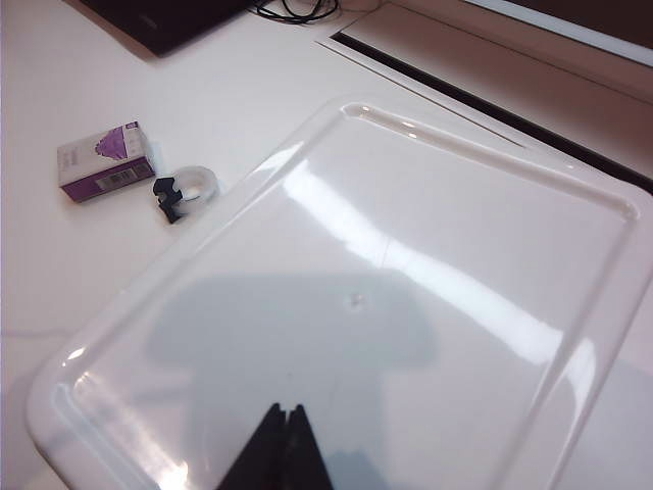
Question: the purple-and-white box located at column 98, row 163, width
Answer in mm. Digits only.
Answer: 53

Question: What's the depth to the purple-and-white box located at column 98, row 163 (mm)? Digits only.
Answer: 397

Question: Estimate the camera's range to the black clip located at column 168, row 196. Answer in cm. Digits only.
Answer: 37.8

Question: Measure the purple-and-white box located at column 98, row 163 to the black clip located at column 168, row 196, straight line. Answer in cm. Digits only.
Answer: 7.4

